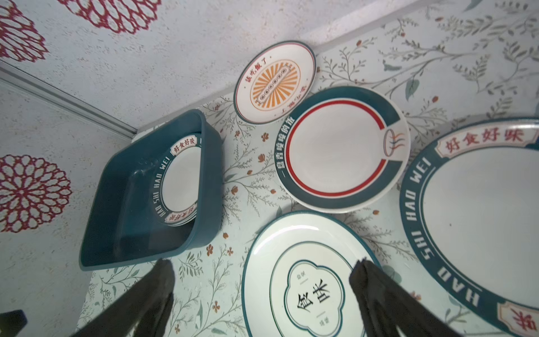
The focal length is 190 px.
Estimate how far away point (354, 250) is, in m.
0.225
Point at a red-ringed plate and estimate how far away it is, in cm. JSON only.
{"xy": [341, 149], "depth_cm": 27.3}
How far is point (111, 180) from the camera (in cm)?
47.8
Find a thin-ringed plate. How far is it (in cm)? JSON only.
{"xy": [306, 280], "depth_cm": 24.3}
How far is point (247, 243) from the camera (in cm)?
30.2
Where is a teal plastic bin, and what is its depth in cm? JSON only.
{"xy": [116, 204], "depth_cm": 47.6}
